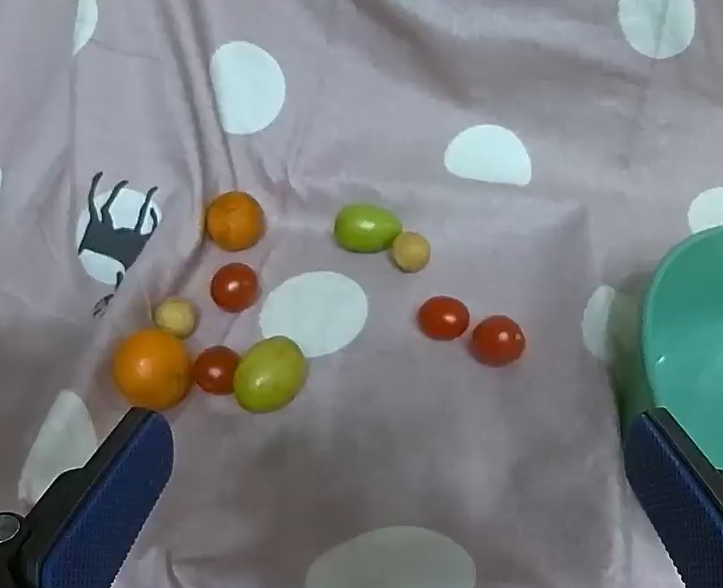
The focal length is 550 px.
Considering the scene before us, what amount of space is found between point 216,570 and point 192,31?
37.4 cm

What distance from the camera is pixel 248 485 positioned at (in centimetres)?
26.6

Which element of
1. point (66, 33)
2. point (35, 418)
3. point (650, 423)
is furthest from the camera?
point (66, 33)

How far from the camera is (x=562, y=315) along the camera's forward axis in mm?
306

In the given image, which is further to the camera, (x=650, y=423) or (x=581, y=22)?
(x=581, y=22)

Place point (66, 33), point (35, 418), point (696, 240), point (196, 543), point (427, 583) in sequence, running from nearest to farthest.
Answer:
point (427, 583) < point (196, 543) < point (696, 240) < point (35, 418) < point (66, 33)

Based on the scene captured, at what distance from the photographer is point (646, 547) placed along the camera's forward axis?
223mm

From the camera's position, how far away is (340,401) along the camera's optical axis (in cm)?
30.4

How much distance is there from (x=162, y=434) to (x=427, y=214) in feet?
0.99

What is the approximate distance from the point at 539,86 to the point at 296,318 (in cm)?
25.1

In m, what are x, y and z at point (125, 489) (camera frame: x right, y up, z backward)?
(-0.043, -0.036, -0.089)

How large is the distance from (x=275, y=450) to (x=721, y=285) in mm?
276

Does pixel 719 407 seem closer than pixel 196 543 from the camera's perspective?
No

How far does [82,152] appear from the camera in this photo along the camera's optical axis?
0.37 meters

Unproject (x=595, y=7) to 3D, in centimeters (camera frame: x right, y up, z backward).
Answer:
(17.1, 20.9, -34.1)

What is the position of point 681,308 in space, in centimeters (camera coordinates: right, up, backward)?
(18.3, -1.1, -28.1)

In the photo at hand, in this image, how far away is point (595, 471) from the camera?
0.751 feet

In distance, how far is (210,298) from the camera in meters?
0.36

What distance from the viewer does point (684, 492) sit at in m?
0.08

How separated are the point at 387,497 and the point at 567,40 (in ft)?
1.10

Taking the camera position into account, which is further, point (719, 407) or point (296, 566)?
point (719, 407)

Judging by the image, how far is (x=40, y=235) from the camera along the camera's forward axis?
1.219ft

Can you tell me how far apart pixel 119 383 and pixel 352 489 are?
14.1 cm
